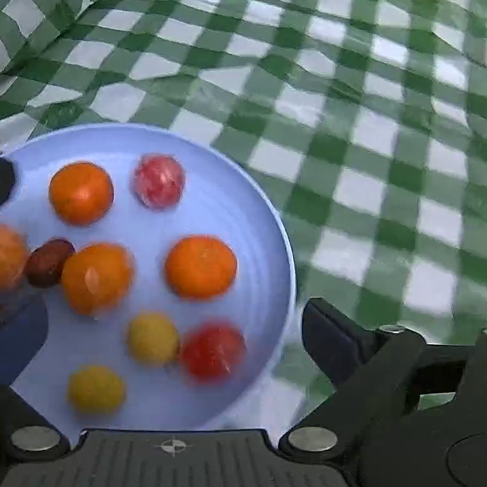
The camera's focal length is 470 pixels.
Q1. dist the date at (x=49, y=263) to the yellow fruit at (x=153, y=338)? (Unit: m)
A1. 0.067

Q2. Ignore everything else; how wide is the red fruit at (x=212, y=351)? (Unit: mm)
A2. 32

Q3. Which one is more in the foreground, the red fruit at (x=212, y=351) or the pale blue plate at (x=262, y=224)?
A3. red fruit

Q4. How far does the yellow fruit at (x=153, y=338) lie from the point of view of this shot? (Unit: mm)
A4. 219

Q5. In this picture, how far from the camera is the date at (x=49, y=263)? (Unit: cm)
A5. 23.7

